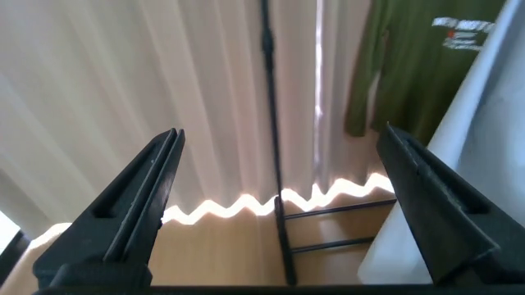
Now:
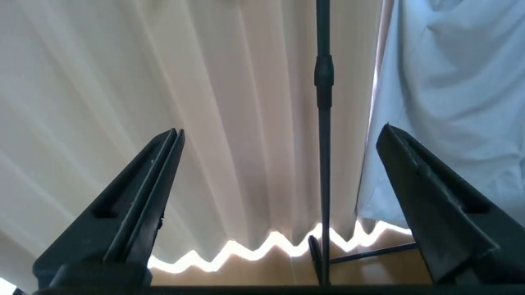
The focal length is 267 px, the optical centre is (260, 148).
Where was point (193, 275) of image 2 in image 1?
[172, 227]
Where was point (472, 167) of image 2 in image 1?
hidden
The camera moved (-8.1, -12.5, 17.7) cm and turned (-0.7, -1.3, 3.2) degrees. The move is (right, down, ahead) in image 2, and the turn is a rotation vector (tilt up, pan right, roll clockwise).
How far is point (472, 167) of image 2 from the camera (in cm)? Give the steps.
In image 1: hidden, so can't triangulate
Estimated depth ≈ 54.7 cm
